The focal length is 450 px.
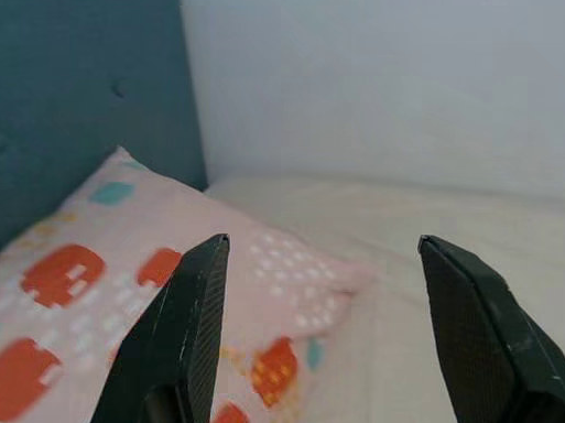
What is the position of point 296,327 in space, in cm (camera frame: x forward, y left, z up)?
(48.6, -1.5, -12.5)

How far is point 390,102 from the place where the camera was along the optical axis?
0.78m

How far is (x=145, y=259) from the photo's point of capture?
0.44 meters

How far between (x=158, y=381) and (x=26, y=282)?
0.39 meters

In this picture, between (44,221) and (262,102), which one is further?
(262,102)

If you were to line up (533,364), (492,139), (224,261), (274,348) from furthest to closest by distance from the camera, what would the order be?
1. (492,139)
2. (274,348)
3. (224,261)
4. (533,364)

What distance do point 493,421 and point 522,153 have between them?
0.80 m

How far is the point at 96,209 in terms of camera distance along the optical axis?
48.9cm

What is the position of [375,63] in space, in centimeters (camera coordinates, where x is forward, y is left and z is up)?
(76.1, -16.0, 25.8)

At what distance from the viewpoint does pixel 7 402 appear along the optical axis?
31.8 cm

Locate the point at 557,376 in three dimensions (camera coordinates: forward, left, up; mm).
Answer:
(68, -42, -25)

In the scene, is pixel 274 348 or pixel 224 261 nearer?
pixel 224 261

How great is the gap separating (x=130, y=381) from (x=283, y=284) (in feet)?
1.43

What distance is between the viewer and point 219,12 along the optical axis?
79.6 centimetres

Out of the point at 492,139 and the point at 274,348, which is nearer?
the point at 274,348

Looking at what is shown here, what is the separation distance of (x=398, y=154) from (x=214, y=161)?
14.94 inches

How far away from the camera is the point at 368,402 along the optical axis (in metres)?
0.50

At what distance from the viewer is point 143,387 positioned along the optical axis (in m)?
0.07

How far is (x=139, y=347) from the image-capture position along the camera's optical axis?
0.07 meters

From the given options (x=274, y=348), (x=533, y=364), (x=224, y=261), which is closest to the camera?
(x=533, y=364)

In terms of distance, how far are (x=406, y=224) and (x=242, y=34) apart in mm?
451

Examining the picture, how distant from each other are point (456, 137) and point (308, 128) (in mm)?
267

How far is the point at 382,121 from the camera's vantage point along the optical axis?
31.51 inches
